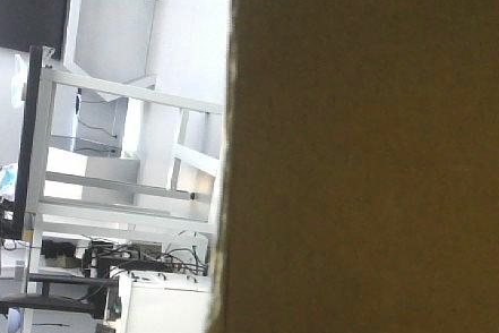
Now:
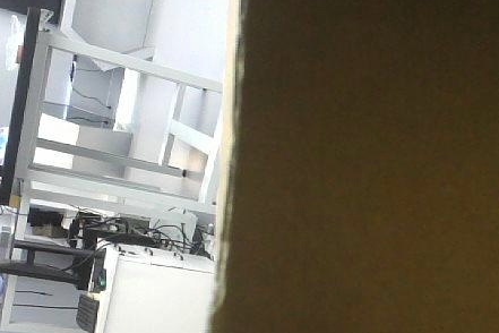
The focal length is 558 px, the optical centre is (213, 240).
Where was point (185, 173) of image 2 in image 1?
[193, 196]
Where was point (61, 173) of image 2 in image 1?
[71, 205]
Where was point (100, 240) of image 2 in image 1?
[113, 268]
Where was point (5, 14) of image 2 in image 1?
[8, 53]
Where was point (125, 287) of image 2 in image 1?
[140, 313]
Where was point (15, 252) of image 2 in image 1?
[30, 285]
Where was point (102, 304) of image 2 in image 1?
[118, 331]
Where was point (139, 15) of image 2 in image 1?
[139, 45]
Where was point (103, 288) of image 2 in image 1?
[119, 315]
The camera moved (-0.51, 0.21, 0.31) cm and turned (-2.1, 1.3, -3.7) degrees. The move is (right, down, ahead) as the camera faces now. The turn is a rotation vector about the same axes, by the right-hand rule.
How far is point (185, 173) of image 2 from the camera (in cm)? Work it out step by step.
Same point in image 1: (193, 196)
Lens distortion: small
With the camera's turn undone = (193, 196) rotated by (2.1, -1.3, 3.7) degrees = (184, 174)
Disparity in x = 184 - 185 = -1 px, too small to triangulate
Depth by eye ~ 354.0 cm
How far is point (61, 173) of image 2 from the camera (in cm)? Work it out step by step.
Same point in image 1: (71, 205)
Lens distortion: small
With the camera's turn undone = (71, 205) rotated by (2.1, -1.3, 3.7) degrees = (60, 175)
Disparity in y = 175 - 173 = 2 px, too small to triangulate
Depth by eye ~ 269.5 cm
